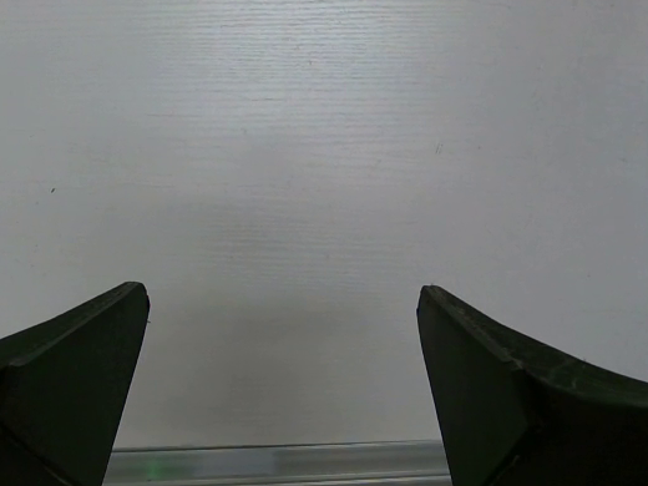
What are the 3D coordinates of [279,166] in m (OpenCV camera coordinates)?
(-0.028, -0.047, 0.301)

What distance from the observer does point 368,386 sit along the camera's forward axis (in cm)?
33.5

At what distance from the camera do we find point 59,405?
0.10 meters

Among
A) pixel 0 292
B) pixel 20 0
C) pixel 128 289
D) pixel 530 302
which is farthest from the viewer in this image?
pixel 530 302

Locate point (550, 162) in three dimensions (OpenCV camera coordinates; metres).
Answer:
(0.146, -0.052, 0.322)

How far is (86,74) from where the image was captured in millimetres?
279

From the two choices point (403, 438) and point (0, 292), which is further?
point (403, 438)

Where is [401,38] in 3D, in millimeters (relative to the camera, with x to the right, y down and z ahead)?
(47, -124, 297)

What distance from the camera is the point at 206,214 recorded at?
0.30 meters

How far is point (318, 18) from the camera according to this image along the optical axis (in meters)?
0.29

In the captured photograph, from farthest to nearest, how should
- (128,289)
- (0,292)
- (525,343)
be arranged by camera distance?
(0,292), (128,289), (525,343)

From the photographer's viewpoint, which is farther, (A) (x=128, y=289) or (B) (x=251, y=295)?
(B) (x=251, y=295)

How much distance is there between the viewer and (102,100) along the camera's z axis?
0.28 metres

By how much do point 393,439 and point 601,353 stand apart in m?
0.16

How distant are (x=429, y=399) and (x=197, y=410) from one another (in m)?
0.16

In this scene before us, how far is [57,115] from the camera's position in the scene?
0.28 m

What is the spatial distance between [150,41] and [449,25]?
0.589ft

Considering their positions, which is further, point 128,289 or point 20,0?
point 20,0

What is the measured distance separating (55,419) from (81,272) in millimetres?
228

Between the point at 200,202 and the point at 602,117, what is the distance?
0.861 feet

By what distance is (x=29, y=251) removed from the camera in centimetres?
29.3

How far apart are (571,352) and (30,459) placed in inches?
13.70

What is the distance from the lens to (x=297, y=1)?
286mm
